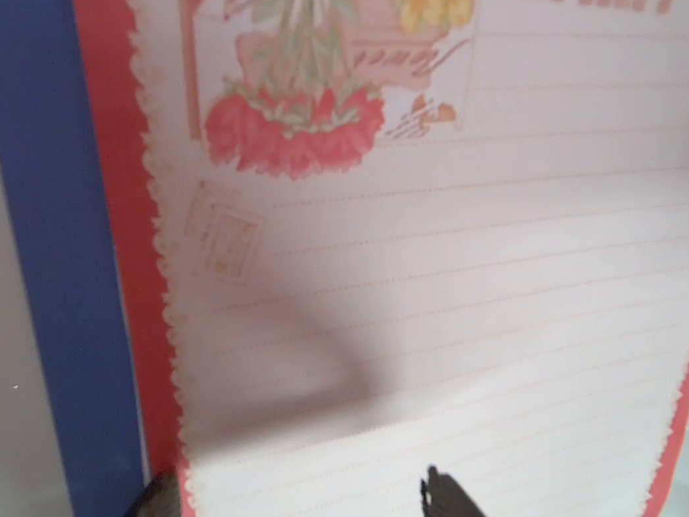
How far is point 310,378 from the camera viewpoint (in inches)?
3.93

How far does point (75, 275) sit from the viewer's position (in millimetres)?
73

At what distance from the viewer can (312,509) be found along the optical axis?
0.378 feet

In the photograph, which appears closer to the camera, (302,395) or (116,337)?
(116,337)

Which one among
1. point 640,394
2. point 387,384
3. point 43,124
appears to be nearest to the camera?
point 43,124

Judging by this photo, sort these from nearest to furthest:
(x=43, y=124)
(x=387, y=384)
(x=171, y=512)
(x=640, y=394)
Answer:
1. (x=43, y=124)
2. (x=171, y=512)
3. (x=387, y=384)
4. (x=640, y=394)

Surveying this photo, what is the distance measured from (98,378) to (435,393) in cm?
7.9

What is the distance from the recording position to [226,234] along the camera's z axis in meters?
0.080

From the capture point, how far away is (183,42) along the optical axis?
2.56 inches

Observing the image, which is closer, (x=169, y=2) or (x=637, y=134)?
(x=169, y=2)

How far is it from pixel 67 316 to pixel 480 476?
0.117 metres

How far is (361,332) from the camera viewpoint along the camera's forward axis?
100mm

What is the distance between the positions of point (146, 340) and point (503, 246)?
0.079 metres

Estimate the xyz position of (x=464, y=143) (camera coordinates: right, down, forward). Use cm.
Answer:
(2.3, -2.1, 9.0)

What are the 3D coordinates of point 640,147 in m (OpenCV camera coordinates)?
(0.065, -0.023, 0.106)

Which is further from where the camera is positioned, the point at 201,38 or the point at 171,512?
the point at 171,512

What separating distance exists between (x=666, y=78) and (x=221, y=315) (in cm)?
10.4

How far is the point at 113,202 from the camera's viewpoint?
7.1cm

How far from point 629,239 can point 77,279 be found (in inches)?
4.93

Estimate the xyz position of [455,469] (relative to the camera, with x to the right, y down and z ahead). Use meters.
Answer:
(0.030, 0.055, 0.130)

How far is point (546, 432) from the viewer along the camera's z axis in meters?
0.137

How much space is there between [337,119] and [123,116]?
0.117 ft

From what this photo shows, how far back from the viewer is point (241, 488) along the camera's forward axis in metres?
0.104
